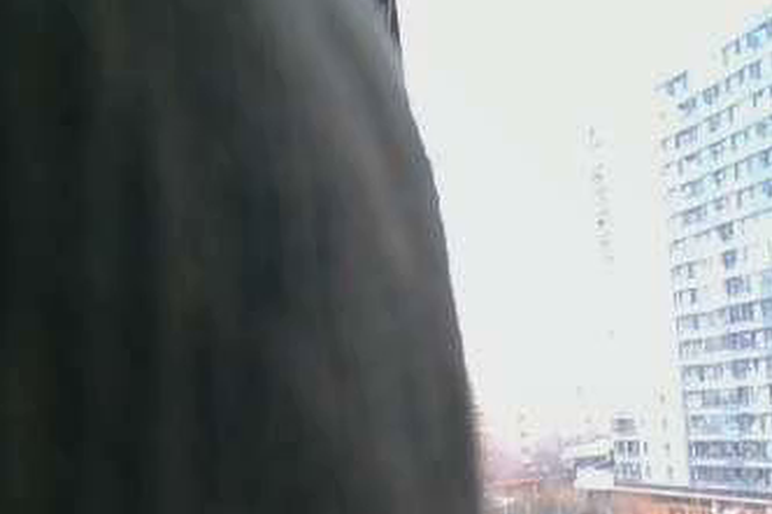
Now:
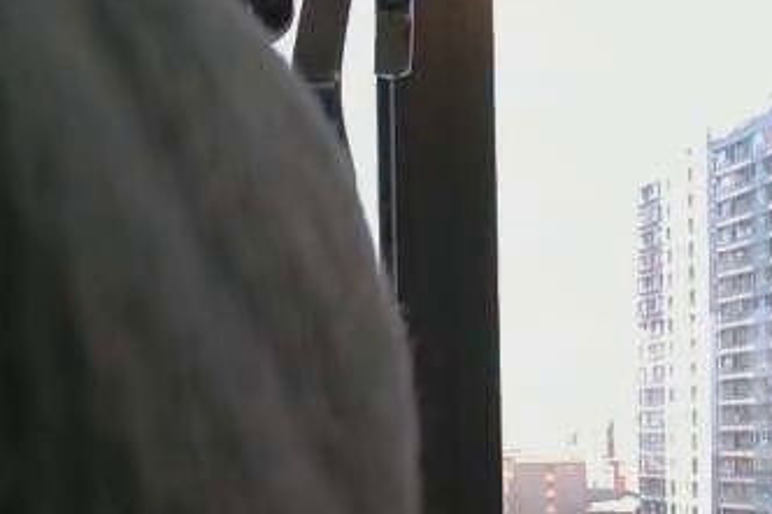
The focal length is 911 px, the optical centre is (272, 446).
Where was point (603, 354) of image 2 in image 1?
[561, 299]
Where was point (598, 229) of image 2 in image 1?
[546, 178]
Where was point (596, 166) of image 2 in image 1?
[538, 117]
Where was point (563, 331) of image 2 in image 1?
[521, 280]
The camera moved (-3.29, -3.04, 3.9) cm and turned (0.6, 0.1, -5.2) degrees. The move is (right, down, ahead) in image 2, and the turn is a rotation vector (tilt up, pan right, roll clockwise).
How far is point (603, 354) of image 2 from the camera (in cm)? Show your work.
Match in image 1: (561, 299)
Lens distortion: small
With the camera's turn undone = (561, 299) rotated by (-0.6, -0.1, 5.2) degrees = (571, 335)
Parallax in x = 571 - 603 = -32 px
Pixels from centre = 571 - 272 = 299 px
Depth = (focal length * move right - pixels from centre * move ahead) / parallax = (911 * (-3.29) - 299 * 3.9) / (-32) = (-2997.19 - 1166.1) / (-32) = -4163.29 / (-32) = 130.1 cm
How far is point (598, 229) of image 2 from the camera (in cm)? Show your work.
Match in image 1: (546, 178)
Lens distortion: small
With the camera's turn undone = (546, 178) rotated by (-0.6, -0.1, 5.2) degrees = (566, 214)
Parallax in x = 566 - 598 = -32 px
Pixels from centre = 566 - 272 = 294 px
Depth = (focal length * move right - pixels from centre * move ahead) / parallax = (911 * (-3.29) - 294 * 3.9) / (-32) = (-2997.19 - 1146.6) / (-32) = -4143.79 / (-32) = 129.5 cm
